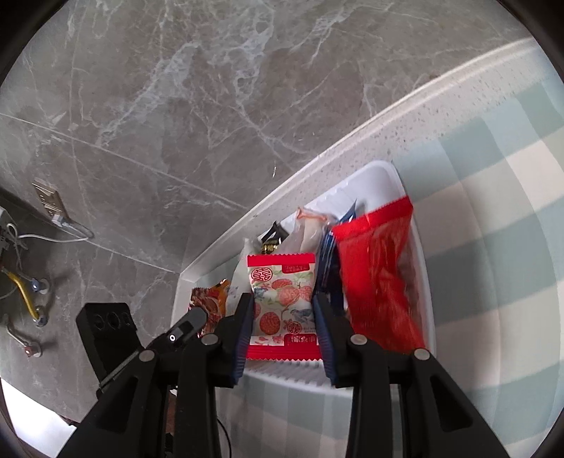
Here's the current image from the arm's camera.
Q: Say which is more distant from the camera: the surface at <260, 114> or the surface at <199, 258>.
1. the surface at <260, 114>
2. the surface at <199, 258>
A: 2. the surface at <199, 258>
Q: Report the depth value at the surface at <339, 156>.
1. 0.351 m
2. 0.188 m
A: 2. 0.188 m
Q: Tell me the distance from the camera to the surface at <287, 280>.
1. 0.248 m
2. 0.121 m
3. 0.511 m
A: 2. 0.121 m
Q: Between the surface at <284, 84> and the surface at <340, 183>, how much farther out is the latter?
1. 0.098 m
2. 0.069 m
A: 2. 0.069 m
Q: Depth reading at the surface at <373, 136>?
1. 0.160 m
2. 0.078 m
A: 1. 0.160 m
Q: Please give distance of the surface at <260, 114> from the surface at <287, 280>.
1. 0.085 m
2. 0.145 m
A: 2. 0.145 m
